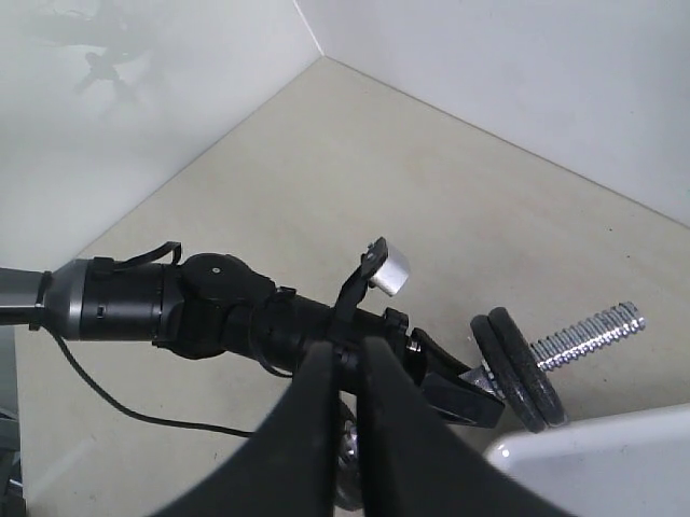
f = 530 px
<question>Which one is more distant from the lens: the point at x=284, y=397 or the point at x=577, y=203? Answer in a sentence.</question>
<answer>The point at x=577, y=203 is further.</answer>
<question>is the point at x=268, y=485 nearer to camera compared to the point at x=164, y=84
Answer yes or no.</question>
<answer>yes</answer>
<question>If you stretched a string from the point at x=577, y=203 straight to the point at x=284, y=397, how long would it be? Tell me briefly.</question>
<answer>~53 cm</answer>
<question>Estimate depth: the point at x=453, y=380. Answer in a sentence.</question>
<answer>The depth is 35 cm.</answer>
